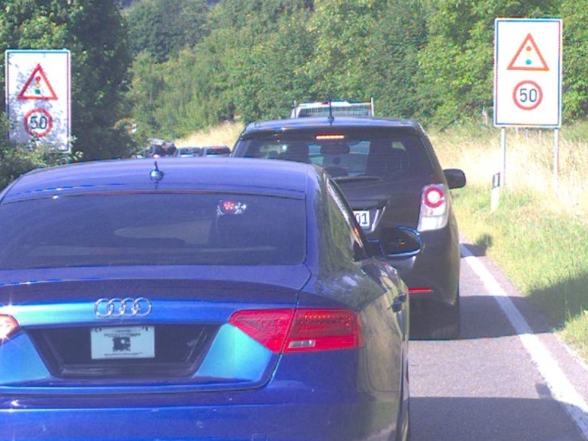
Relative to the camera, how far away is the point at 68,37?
181ft

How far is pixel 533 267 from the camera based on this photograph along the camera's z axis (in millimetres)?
27313

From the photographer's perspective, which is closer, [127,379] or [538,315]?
[127,379]

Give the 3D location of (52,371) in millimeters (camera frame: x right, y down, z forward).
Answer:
(-792, 492, 8635)

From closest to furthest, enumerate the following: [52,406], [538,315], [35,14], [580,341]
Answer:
[52,406], [580,341], [538,315], [35,14]

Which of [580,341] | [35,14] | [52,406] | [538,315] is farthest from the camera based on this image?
[35,14]

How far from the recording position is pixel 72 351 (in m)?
8.61

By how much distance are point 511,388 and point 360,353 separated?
655 centimetres

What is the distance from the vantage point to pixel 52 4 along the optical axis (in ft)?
185

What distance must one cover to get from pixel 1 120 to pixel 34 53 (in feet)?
7.64

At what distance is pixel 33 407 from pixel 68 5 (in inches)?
1927

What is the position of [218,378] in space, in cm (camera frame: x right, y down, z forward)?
(-25, 52, 871)

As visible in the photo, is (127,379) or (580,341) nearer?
(127,379)

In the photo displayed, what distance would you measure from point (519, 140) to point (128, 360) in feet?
117

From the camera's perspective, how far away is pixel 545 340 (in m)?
18.6

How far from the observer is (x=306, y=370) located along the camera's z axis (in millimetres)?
8592

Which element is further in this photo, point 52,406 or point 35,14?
point 35,14

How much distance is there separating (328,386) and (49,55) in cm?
4342

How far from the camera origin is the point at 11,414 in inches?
341

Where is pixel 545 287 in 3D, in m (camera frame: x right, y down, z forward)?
(2.37, 0.63, 24.53)

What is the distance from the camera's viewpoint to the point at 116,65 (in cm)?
5786

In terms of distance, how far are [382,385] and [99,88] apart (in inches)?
1694

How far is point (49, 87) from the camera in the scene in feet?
169
